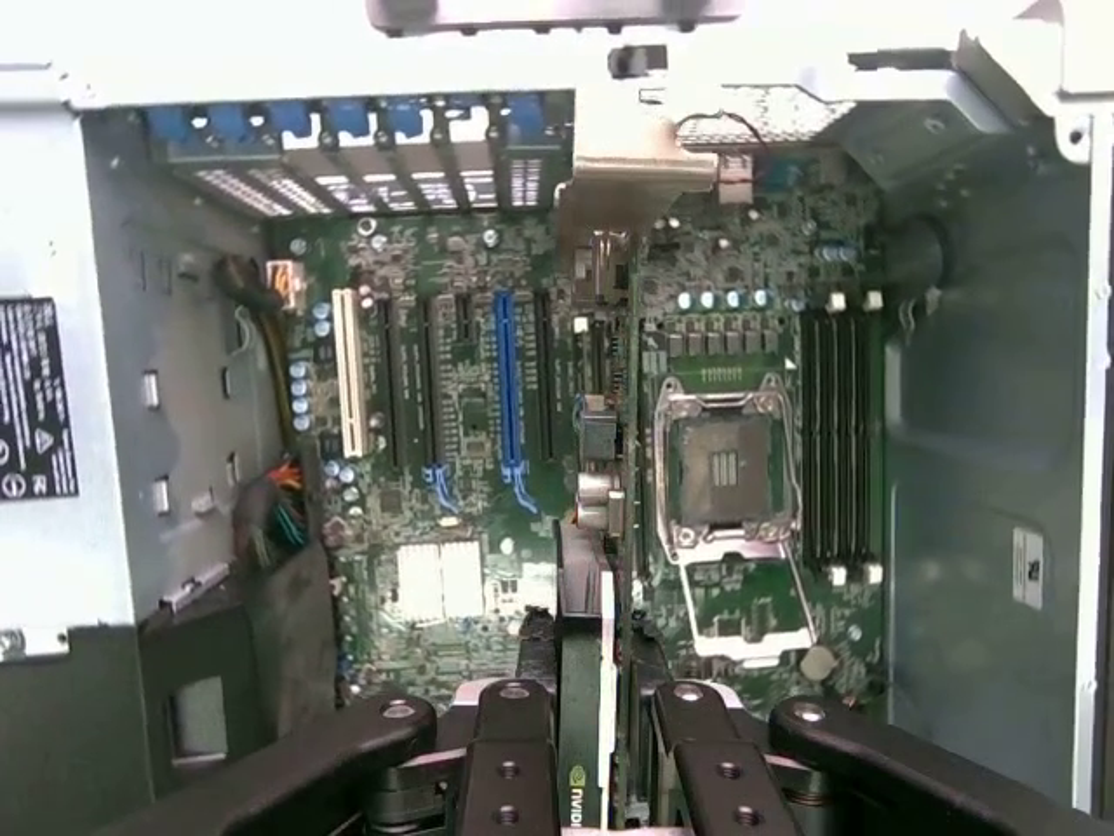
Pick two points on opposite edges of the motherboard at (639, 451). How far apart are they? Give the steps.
True span: about 30.6 cm
Endpoints: (322, 492), (880, 421)
Apparent span = sqrt((880 - 322)^2 + (492 - 421)^2) = 562 px
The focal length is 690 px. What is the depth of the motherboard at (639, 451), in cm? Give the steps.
Depth = focal length * true span / apparent span = 690 * 30.6 / 562 = 37.6 cm
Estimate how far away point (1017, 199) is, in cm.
26.0
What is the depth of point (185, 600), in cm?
25.0
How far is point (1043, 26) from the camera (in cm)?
22.0
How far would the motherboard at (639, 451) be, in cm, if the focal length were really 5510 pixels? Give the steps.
Depth = focal length * true span / apparent span = 5510 * 30.6 / 562 = 300.0 cm
